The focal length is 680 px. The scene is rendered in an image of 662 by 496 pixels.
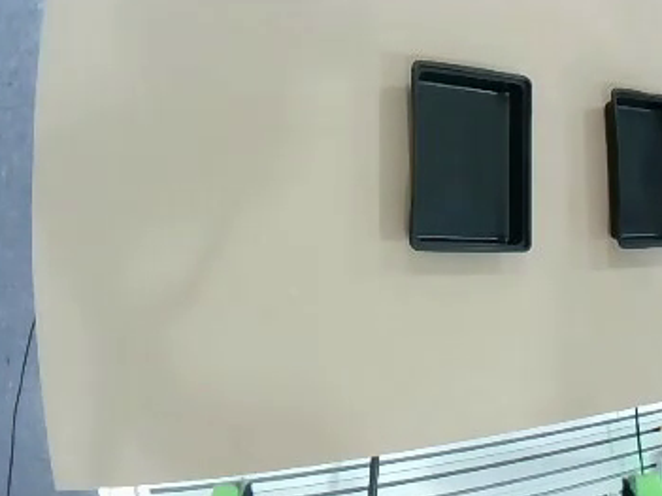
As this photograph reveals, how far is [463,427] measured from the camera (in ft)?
2.287

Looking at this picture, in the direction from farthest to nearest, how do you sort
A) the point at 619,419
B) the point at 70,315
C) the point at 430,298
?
the point at 619,419 > the point at 430,298 > the point at 70,315

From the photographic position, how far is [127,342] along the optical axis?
1.959 feet

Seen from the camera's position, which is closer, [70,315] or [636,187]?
[70,315]

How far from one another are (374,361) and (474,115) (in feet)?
0.911

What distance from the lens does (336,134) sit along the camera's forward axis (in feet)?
2.160

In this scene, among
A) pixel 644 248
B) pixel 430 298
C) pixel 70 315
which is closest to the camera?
pixel 70 315

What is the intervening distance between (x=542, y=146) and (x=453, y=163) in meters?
0.118

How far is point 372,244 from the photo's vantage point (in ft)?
2.193

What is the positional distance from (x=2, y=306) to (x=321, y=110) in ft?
3.301

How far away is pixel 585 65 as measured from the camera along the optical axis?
2.461 ft

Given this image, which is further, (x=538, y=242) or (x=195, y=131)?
(x=538, y=242)

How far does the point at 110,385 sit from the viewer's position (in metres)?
0.592

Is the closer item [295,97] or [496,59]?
[295,97]

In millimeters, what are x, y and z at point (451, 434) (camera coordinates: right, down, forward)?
(125, 198, 693)

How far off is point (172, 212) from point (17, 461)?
1.037 meters

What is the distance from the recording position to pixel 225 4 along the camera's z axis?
0.624 meters

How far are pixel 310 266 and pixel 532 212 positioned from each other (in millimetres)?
260

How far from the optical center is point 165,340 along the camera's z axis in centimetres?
60.8

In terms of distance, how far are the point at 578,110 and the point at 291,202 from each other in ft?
1.178

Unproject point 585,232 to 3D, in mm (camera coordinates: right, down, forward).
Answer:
(293, -19, 749)

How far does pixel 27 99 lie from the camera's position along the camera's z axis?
1.354 meters

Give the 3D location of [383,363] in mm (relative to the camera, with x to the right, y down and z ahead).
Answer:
(52, 115, 671)
